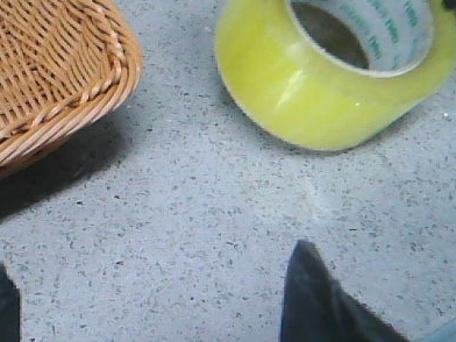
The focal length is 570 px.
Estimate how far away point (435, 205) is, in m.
0.292
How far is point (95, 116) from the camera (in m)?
0.251
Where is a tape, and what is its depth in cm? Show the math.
Pixel: (320, 101)
Edge pixels: (221, 16), (450, 71)
Size in the image = √((450 − 221)² + (71 − 16)²) = 236 px
Real size ≈ 11.3 cm
Depth = focal length × real size ÷ size in the image = 570 × 11.3 ÷ 236 = 27.3 cm
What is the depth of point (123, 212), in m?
0.294
